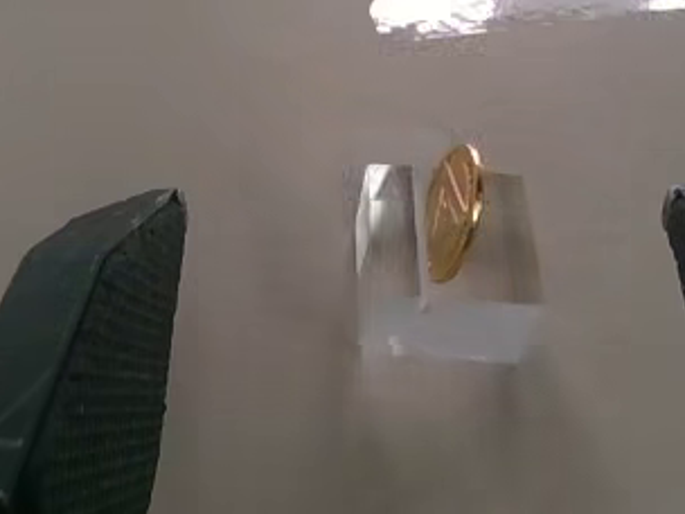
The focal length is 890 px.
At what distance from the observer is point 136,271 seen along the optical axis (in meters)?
0.083

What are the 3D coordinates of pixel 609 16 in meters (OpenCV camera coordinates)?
(0.062, -0.055, 0.203)

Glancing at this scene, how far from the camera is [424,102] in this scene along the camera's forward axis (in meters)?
0.178

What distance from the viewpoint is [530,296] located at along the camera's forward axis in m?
0.136

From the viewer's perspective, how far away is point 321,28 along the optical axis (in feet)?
0.628

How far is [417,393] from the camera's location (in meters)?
0.134

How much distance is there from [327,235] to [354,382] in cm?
2.8

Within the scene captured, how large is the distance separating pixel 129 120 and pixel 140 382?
0.317ft

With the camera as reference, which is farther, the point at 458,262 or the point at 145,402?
the point at 458,262

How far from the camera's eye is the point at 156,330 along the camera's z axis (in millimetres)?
89

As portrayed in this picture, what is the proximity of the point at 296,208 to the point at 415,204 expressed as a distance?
0.021 m

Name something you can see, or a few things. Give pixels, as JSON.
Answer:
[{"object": "clear block", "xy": [451, 332]}]

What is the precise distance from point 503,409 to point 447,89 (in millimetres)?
74

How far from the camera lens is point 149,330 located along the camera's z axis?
0.086 meters

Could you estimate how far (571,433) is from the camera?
0.130 meters

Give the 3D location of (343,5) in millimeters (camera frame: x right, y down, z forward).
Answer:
(0, -57, 198)

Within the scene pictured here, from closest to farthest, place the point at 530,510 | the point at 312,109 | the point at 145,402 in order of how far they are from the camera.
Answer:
the point at 145,402, the point at 530,510, the point at 312,109
